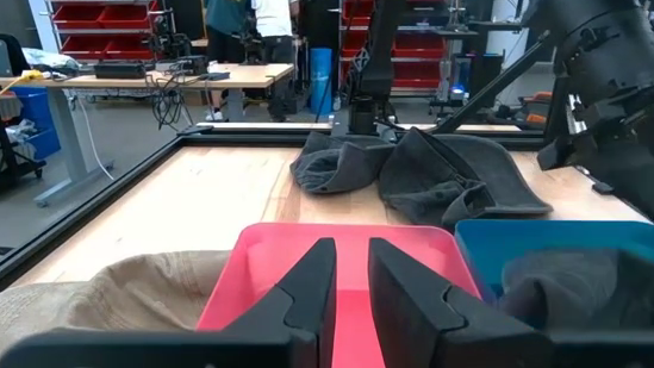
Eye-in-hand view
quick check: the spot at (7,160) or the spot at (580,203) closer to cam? The spot at (580,203)
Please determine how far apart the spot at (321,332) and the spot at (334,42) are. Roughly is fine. 4880 mm
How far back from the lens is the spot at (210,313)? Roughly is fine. 248 mm
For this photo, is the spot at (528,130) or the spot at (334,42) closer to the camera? The spot at (528,130)
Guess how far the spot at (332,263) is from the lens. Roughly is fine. 87 mm
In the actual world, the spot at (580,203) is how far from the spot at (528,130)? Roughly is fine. 321 mm
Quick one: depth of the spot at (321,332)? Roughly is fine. 63 mm
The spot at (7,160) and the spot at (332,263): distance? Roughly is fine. 4183 mm
